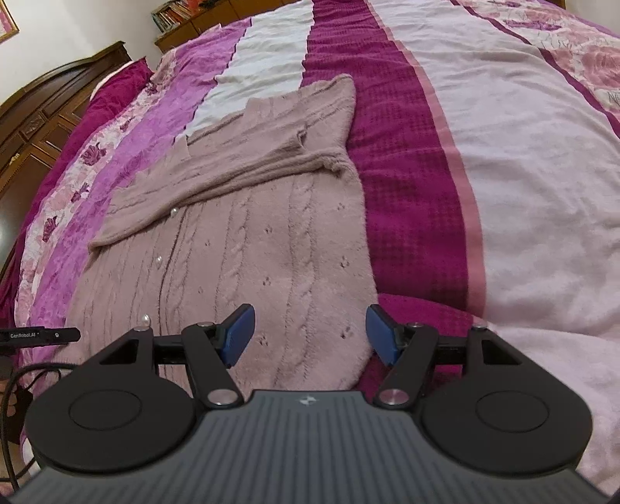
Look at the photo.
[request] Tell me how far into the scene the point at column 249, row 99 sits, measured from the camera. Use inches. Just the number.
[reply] 17.8
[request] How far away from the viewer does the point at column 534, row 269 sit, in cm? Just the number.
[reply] 15.1
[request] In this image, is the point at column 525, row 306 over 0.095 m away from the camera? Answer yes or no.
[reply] yes
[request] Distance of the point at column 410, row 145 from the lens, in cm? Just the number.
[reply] 25.1
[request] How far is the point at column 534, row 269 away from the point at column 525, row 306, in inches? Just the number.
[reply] 1.1
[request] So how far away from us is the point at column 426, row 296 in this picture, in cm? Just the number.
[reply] 17.7
